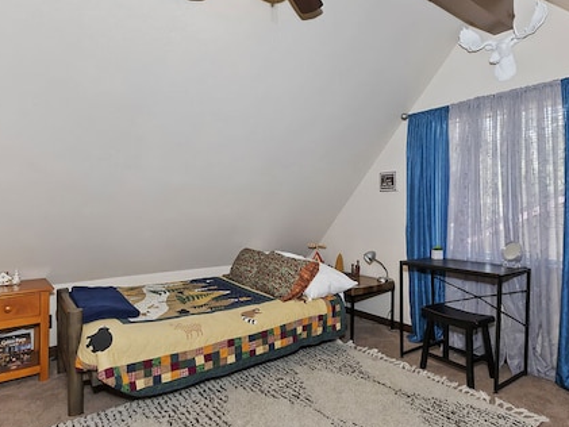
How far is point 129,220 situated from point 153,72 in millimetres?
1404

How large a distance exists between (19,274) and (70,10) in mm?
2274

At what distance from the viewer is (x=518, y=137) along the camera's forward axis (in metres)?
3.08

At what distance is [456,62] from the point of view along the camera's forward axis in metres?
3.54

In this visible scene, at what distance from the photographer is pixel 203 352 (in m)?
2.81

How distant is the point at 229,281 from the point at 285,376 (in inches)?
51.1

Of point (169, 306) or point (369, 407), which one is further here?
point (169, 306)

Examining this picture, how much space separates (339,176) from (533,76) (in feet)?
6.23

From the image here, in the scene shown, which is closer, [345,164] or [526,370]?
[526,370]

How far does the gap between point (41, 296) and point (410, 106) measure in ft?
11.6

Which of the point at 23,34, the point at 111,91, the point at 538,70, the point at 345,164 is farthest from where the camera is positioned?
the point at 345,164

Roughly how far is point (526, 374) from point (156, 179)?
3.23 meters

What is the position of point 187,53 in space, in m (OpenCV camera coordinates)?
(-0.59, -0.98, 2.53)

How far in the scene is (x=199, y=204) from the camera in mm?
3667

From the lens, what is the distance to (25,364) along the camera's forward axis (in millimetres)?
3210

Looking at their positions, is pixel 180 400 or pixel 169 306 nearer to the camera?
pixel 180 400

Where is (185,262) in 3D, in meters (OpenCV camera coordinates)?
(-1.01, 0.51, 4.28)

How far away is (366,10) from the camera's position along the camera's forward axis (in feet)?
9.08

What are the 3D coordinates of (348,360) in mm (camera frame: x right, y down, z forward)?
(531, 1212, 3345)

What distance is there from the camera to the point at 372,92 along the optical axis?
3468 mm

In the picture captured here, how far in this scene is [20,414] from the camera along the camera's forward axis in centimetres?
267

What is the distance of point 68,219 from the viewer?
3.21 meters

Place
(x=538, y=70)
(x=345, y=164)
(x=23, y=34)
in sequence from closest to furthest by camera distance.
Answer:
(x=23, y=34) < (x=538, y=70) < (x=345, y=164)
